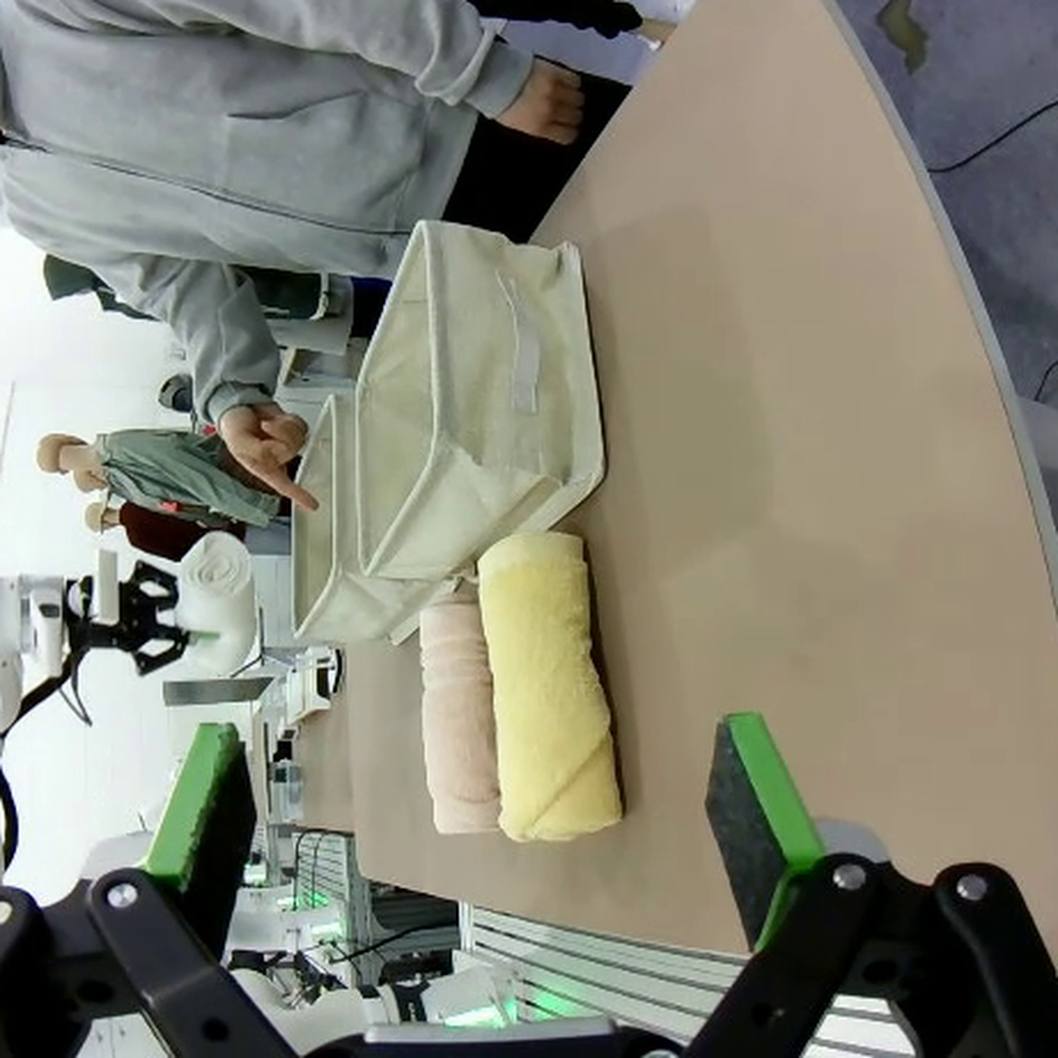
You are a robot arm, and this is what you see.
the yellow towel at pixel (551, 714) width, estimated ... 2.9 in
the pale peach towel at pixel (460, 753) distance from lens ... 26.9 in
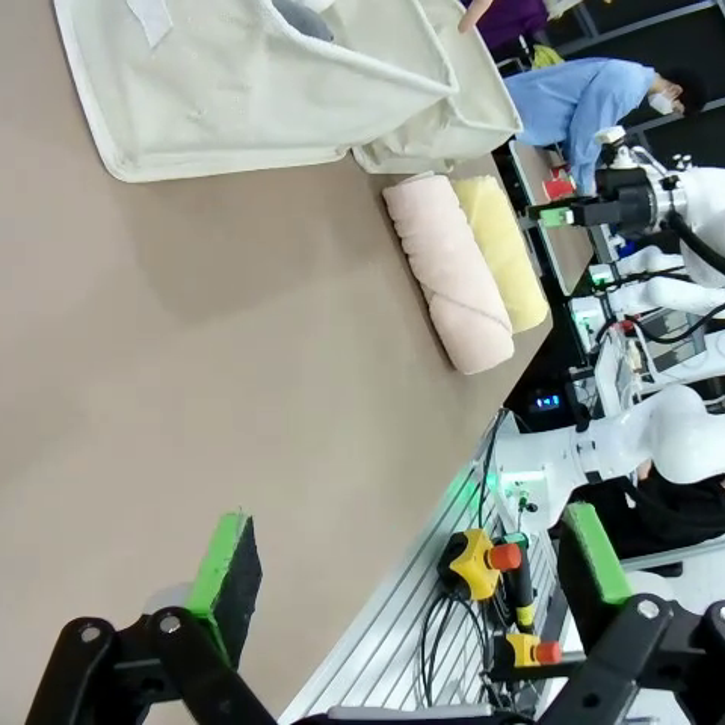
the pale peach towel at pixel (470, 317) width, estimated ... 2.8 in
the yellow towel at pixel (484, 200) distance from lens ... 26.4 in
